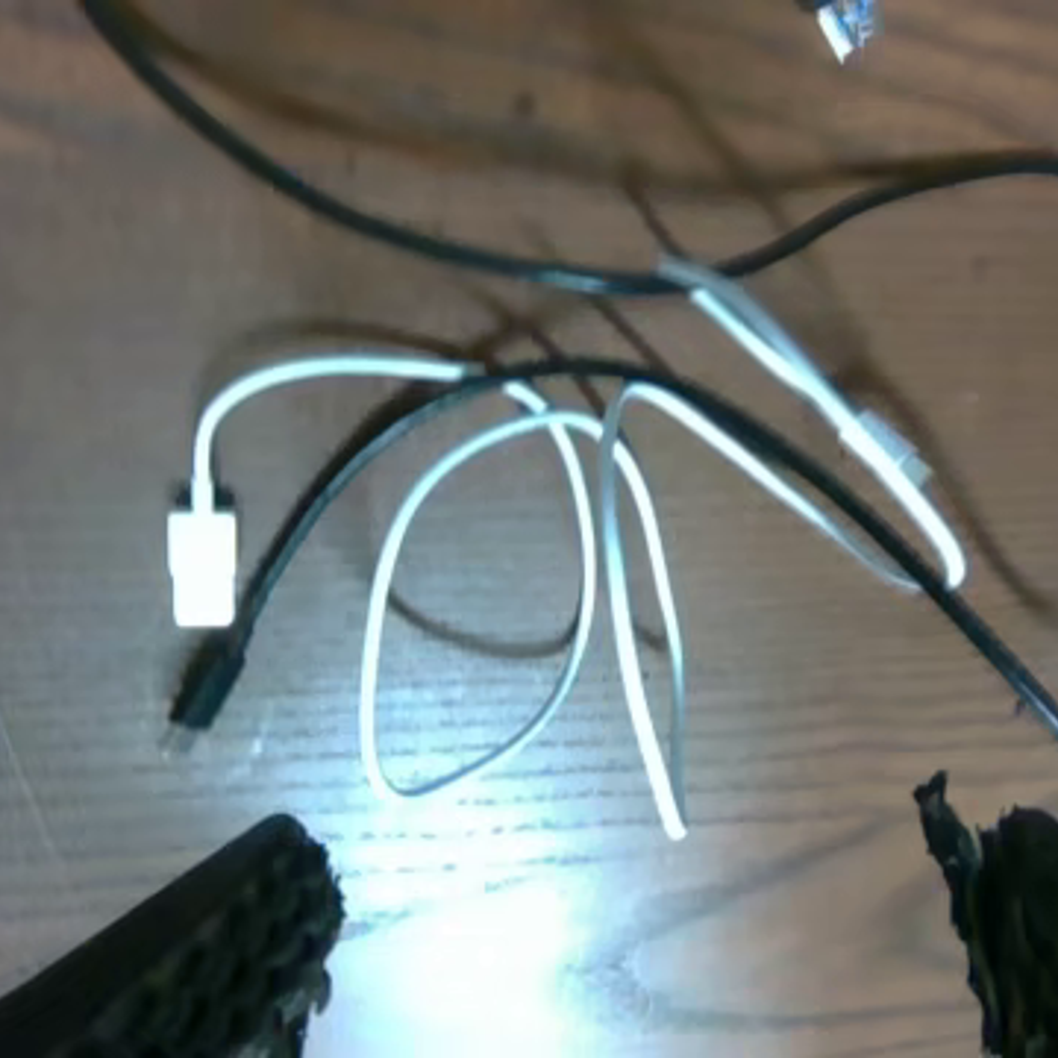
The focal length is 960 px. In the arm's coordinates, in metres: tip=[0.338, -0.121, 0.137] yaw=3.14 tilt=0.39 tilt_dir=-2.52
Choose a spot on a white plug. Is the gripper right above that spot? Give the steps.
White plug: pixel (201, 530)
Where the gripper would land: (461, 533)
Gap right in the image ≈ -0.057 m
Gap up in the image ≈ 0.006 m
Image right, in the arm's axes = (cos(yaw), sin(yaw)) = (cos(3.14), sin(3.14)) = (-1.000, 0.002)
Image up, in the arm's axes = (-sin(yaw), cos(yaw)) = (-0.002, -1.000)
Move = gap right × image right + gap up × image up = -0.057 × (-1.000, 0.002) + 0.006 × (-0.002, -1.000) = (0.057, -0.006) m
Target = tip + move = (0.338, -0.121) + (0.057, -0.006) = (0.395, -0.127) m
Length of the move = √(0.057² + (-0.006)²) = 0.057 m
Lined up (within 0.02 m)? 0.057 ≥ 0.02, so no
